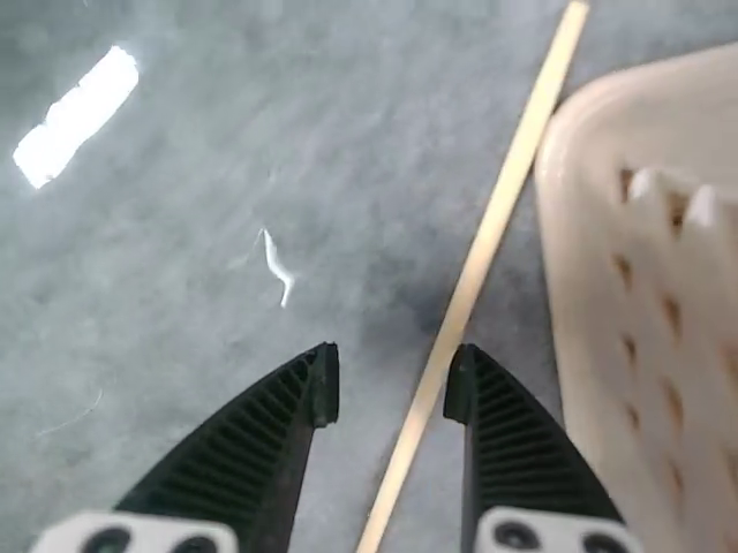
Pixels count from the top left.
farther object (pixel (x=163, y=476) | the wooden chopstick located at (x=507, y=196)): the wooden chopstick located at (x=507, y=196)
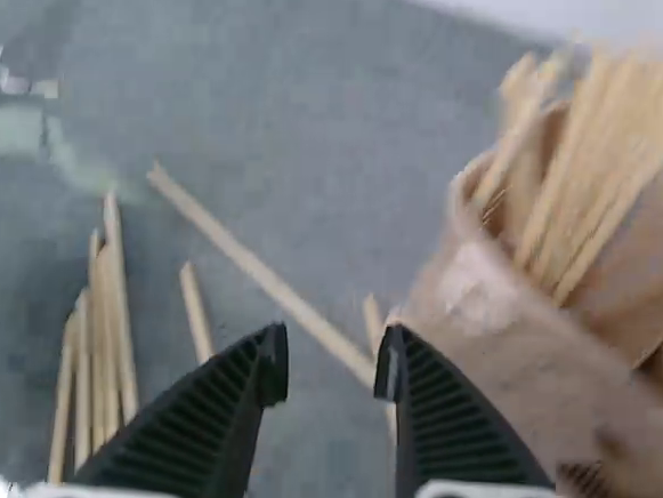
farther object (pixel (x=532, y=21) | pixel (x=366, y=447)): pixel (x=532, y=21)
